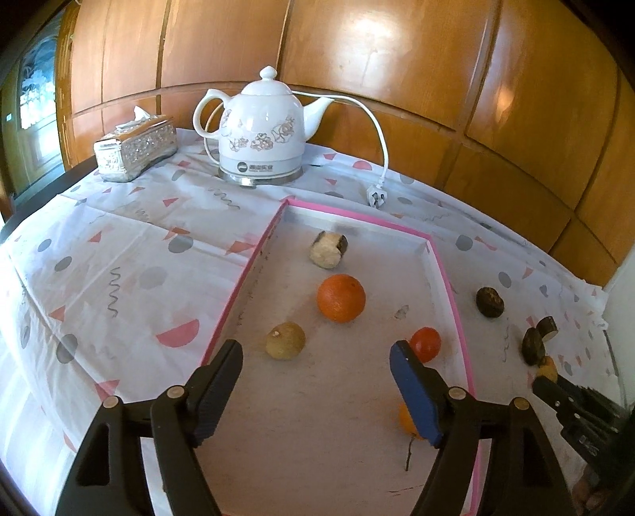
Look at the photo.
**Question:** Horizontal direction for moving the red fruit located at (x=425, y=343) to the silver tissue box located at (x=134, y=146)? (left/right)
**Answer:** left

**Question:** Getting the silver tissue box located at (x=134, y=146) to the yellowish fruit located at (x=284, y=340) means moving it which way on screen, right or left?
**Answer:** right

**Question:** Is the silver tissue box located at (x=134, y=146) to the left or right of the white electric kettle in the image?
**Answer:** left

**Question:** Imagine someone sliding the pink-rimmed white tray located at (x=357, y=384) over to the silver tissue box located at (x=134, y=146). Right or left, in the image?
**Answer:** left

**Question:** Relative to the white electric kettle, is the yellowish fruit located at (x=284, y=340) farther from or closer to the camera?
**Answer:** closer

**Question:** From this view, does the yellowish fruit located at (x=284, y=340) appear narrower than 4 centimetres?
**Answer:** yep

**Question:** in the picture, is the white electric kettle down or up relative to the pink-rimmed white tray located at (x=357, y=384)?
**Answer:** up

